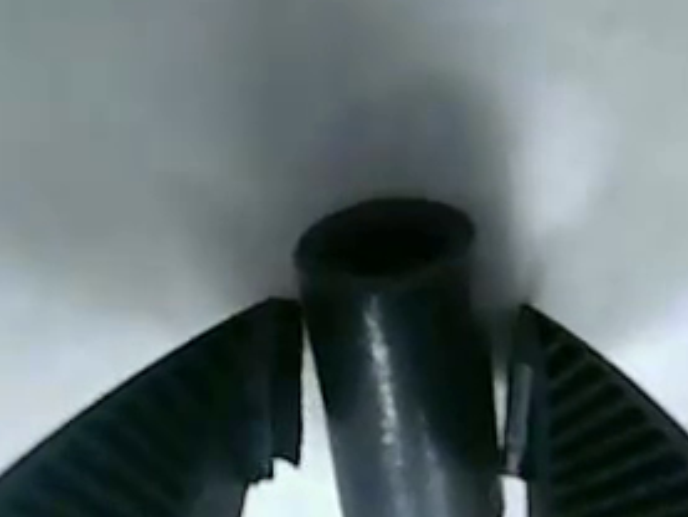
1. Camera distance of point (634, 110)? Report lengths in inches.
About 4.5 inches from the camera.
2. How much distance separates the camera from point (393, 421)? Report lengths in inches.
4.8 inches from the camera.
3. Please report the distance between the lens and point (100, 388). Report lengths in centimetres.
I'd say 13.7 centimetres.
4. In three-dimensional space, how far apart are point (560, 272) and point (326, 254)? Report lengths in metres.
Roughly 0.026 metres in a straight line.
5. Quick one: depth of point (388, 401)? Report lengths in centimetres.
Roughly 12.0 centimetres.
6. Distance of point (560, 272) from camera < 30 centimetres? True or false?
true
